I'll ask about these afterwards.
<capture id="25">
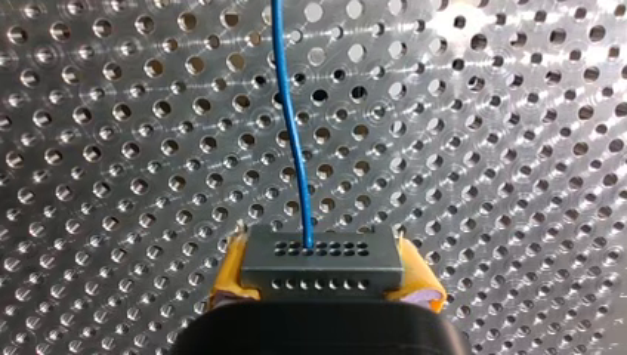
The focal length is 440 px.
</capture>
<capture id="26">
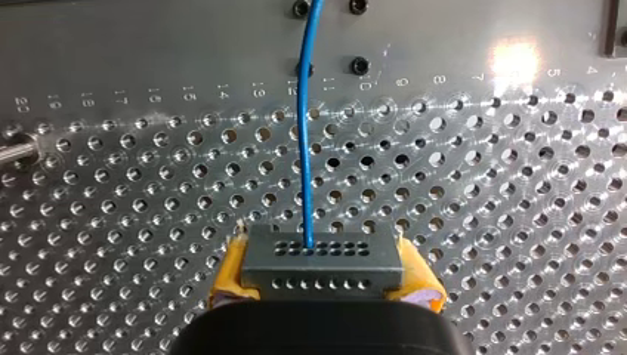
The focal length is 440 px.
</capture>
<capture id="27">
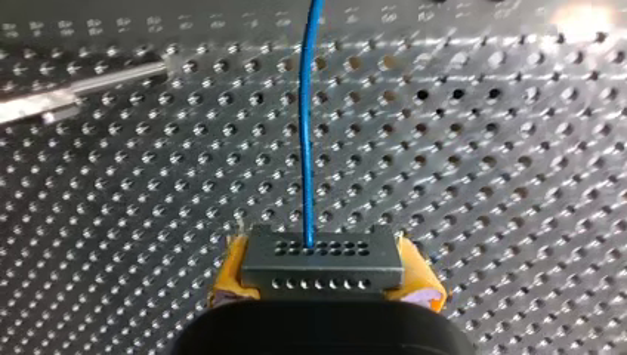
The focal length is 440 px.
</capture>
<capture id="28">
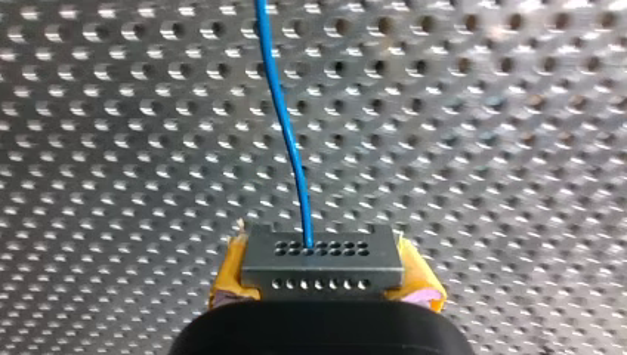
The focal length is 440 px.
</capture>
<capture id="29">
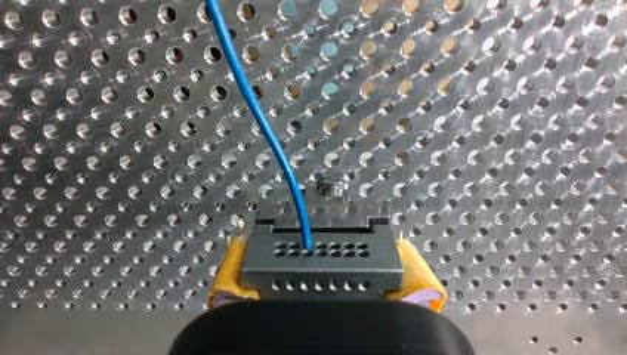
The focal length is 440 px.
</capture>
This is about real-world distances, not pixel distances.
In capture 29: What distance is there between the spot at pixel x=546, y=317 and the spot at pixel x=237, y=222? about 21.6 centimetres
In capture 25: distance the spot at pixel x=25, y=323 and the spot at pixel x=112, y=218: about 9.0 centimetres
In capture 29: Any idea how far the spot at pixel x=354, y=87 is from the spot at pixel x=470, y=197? about 9.6 centimetres
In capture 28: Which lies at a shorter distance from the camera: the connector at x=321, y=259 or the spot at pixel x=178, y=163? the connector at x=321, y=259
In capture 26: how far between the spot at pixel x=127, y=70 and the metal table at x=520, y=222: about 24.3 centimetres
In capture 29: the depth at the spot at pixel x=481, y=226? about 27.1 centimetres
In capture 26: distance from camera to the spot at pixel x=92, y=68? about 25.2 centimetres
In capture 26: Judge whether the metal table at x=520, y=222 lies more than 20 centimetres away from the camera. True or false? true
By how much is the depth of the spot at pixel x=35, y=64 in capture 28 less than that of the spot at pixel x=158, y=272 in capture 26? 5.6 centimetres
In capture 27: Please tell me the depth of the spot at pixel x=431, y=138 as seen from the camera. about 26.9 centimetres
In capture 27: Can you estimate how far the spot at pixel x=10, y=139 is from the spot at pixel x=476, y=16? about 31.8 centimetres
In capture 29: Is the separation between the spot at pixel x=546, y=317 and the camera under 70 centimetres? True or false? true
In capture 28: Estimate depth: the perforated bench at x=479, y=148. about 24.0 centimetres
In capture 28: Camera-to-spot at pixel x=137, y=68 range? about 22.9 centimetres
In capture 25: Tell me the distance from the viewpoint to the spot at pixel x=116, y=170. about 23.7 centimetres
